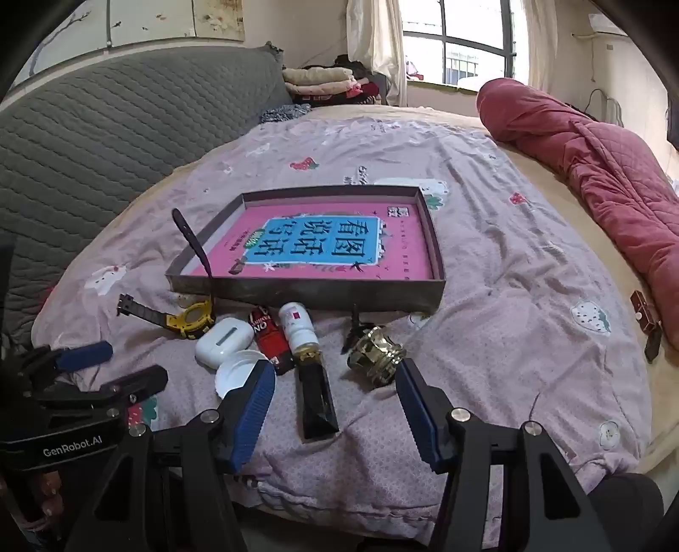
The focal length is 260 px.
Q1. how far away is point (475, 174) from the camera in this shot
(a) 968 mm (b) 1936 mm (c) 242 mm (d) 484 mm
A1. (d)

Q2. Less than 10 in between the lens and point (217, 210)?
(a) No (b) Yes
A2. (a)

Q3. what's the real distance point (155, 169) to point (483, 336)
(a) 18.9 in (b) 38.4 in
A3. (b)

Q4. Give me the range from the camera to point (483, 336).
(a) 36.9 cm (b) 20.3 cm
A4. (b)

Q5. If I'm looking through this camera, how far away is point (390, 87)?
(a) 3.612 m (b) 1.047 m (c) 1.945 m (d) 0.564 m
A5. (c)

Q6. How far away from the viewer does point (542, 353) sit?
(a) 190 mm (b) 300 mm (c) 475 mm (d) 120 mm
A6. (a)

